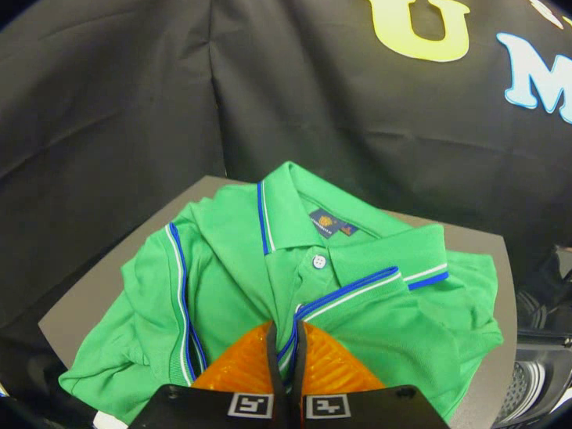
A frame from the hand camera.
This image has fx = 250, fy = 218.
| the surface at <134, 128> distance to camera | 50.2 cm |
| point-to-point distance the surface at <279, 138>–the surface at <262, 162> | 10.7 cm |
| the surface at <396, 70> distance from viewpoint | 53.1 cm |
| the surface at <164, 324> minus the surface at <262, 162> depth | -65.5 cm |
